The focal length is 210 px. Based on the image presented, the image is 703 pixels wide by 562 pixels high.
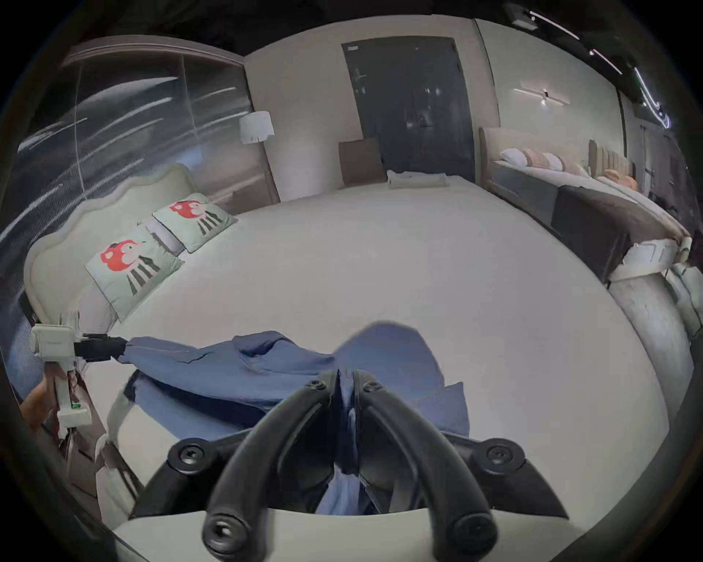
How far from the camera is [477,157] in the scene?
7.003ft

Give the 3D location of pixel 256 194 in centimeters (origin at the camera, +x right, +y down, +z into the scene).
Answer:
(-118.8, -109.9, 230.1)

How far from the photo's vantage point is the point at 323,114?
2069mm

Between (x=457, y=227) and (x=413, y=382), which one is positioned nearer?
(x=413, y=382)

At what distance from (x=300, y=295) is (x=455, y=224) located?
0.45 m

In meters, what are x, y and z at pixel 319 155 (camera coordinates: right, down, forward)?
(-0.423, -1.659, 2.380)

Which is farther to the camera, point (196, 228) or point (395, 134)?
point (395, 134)

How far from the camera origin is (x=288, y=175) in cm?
253.9

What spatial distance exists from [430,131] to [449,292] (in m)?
2.73

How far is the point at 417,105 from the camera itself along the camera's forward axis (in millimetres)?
1885

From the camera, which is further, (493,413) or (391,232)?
(391,232)

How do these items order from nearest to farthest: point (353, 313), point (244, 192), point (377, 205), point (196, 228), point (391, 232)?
point (353, 313)
point (391, 232)
point (377, 205)
point (196, 228)
point (244, 192)

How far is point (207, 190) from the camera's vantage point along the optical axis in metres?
1.53

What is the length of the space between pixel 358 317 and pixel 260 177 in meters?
2.76

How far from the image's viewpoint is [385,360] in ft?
0.72

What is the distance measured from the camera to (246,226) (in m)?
1.00

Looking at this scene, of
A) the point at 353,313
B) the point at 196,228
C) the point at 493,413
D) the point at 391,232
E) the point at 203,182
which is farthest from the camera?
the point at 203,182

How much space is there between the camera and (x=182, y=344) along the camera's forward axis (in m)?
0.33

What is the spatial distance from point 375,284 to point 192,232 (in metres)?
1.11

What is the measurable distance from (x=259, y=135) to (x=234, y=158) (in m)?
0.43

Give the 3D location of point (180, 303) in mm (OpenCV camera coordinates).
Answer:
(-503, 62, 478)

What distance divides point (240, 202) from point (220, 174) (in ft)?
1.34

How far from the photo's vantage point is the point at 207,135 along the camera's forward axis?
1.43m
